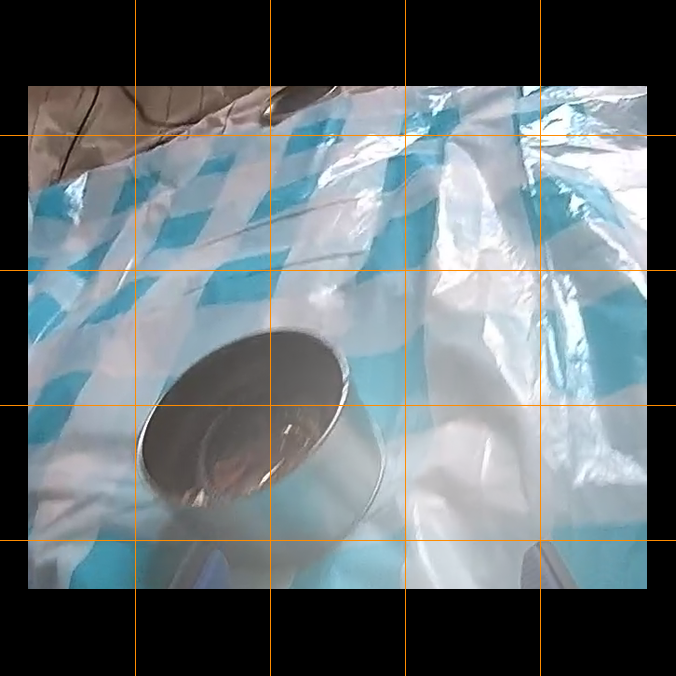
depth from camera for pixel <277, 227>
About 42.5 centimetres.

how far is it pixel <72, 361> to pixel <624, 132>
About 41.1 centimetres.

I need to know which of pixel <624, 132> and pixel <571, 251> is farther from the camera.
Pixel <624, 132>.

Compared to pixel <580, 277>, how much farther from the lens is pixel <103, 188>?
About 38.2 centimetres.

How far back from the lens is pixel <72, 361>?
About 36.9 centimetres.

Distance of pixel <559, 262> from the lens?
About 26.8 centimetres.

